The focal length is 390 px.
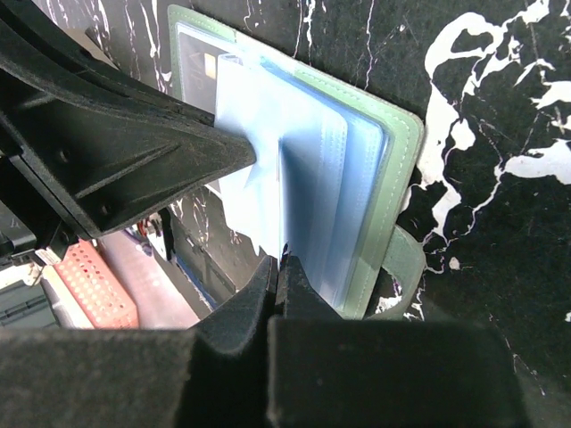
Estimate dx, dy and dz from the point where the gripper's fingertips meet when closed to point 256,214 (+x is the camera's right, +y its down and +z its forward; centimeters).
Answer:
(-1.3, -1.9, 4.8)

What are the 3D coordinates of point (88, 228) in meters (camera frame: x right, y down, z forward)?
(-0.088, 0.007, 0.176)

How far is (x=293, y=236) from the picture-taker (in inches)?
7.14

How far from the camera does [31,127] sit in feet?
0.484

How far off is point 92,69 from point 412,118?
0.131m

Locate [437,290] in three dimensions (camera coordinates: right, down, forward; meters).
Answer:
(0.055, 0.027, 0.137)

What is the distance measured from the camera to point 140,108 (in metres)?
0.161

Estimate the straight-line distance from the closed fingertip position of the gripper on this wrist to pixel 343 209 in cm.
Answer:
3.3

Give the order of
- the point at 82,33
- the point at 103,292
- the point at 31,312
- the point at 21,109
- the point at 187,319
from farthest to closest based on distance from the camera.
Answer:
the point at 31,312
the point at 103,292
the point at 187,319
the point at 82,33
the point at 21,109

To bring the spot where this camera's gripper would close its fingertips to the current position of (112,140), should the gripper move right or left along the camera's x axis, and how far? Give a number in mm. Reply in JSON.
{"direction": "left", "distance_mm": 69}

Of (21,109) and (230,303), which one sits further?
(21,109)

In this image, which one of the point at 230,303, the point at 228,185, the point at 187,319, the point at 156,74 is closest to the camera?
the point at 230,303

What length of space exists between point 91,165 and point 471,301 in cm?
15.9

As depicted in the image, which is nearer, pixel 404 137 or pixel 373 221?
pixel 404 137

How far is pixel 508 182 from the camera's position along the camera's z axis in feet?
0.337

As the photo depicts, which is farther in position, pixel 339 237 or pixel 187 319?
pixel 187 319

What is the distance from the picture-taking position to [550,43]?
0.084 meters

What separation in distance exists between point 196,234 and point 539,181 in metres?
0.263

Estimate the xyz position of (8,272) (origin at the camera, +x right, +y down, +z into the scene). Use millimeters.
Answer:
(-877, 185, 1248)

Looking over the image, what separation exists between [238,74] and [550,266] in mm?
133

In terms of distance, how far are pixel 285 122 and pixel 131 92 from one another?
0.227ft

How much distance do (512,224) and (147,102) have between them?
149 millimetres

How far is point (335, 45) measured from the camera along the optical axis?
0.439 feet

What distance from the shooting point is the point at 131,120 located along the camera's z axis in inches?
6.27

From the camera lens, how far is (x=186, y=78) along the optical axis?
0.230 m

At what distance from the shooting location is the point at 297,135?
154mm

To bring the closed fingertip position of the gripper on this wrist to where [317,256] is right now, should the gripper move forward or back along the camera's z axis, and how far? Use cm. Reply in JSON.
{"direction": "forward", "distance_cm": 2.8}
